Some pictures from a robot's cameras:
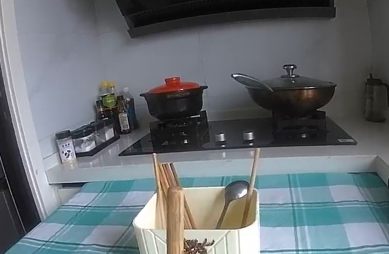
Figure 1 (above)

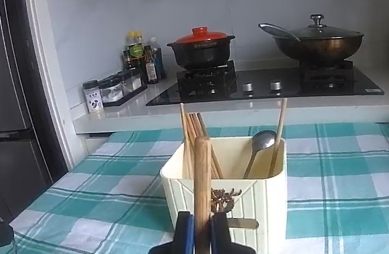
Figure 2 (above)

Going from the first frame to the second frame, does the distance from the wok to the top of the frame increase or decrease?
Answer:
decrease
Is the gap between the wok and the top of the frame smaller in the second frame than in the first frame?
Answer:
yes
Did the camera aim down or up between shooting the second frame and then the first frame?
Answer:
up
